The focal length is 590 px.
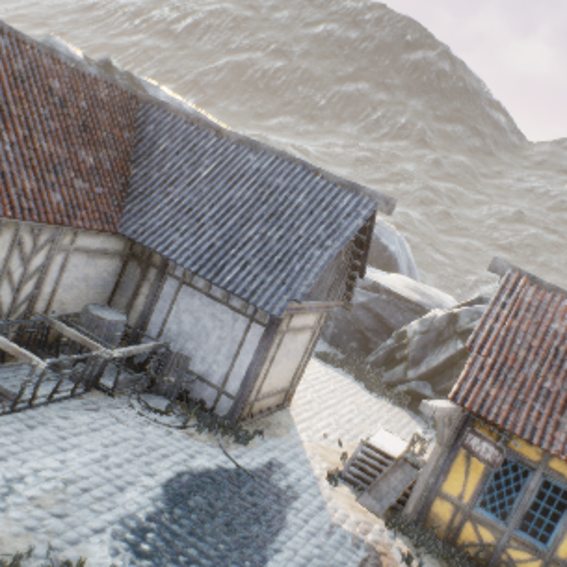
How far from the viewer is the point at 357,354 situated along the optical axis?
24145mm

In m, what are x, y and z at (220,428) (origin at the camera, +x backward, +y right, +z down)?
(-13.30, -1.31, 3.20)

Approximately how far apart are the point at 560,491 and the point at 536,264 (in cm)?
6186

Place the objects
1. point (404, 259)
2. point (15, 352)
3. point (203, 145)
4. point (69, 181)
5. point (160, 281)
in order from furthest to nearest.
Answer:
point (404, 259)
point (203, 145)
point (160, 281)
point (69, 181)
point (15, 352)

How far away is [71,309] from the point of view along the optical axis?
1378 cm

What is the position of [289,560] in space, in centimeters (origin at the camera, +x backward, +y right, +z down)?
(-962, 14, 448)

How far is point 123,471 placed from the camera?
10367mm

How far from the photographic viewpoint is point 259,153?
15.0 meters

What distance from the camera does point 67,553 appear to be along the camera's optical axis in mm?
8112

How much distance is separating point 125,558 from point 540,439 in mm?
7394

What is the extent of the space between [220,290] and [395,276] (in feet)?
67.0

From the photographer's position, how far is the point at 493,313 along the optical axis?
1248 cm

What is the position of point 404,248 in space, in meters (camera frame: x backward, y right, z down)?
(-39.78, 8.38, -2.36)

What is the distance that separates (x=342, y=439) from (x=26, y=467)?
8081mm

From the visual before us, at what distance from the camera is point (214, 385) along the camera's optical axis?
13654 mm

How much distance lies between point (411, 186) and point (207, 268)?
221 feet

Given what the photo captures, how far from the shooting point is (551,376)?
11577 mm

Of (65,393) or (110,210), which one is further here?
(110,210)

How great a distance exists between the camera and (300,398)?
17102mm

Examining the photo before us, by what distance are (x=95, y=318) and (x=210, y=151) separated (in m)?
4.92

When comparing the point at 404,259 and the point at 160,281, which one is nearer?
the point at 160,281

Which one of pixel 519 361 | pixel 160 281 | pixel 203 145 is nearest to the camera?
pixel 519 361

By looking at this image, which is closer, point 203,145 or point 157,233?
point 157,233
